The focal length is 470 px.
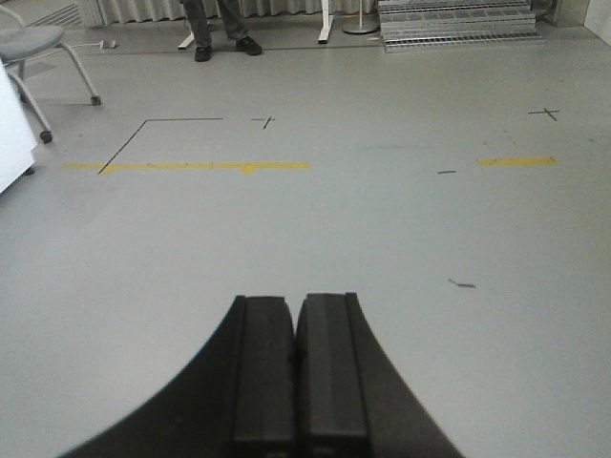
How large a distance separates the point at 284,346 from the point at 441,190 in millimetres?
1686

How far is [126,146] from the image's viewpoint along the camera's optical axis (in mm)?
2229

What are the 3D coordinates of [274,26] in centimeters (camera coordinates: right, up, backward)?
(-16.3, 145.2, -379.0)

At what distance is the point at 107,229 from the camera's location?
1692 mm

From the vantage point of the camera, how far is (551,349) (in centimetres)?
113.3

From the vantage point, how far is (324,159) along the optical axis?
77.60 inches

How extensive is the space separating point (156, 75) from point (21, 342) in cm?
211.1

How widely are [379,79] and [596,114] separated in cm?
106.8

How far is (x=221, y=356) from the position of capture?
120mm

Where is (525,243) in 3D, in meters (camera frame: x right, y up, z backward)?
(0.703, -0.112, -1.446)

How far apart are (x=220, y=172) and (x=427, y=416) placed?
1.880 meters

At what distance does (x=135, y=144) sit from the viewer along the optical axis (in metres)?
2.232

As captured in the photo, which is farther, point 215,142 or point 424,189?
point 215,142

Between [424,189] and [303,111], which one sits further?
[303,111]

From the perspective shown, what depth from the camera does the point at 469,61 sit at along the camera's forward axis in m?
2.772

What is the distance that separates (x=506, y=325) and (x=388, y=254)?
388 millimetres

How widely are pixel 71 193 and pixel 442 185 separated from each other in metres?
1.461

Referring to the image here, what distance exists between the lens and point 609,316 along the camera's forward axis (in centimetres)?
119.7

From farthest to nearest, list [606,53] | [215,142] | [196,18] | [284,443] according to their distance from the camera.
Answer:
[196,18] > [606,53] > [215,142] > [284,443]

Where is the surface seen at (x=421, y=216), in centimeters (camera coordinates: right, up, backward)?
(43.1, -3.0, -160.4)

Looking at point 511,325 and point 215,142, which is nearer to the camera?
point 511,325

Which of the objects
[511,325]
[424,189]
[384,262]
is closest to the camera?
[511,325]

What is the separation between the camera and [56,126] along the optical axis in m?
2.483
